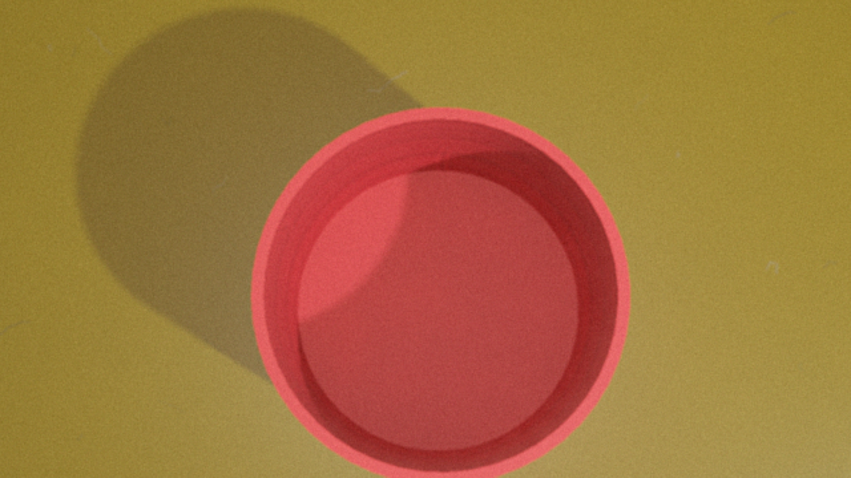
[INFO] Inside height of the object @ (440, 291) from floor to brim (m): 0.073
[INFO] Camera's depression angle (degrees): 83
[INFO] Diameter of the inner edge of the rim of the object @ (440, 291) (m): 0.102
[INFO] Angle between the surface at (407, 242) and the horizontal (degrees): 0
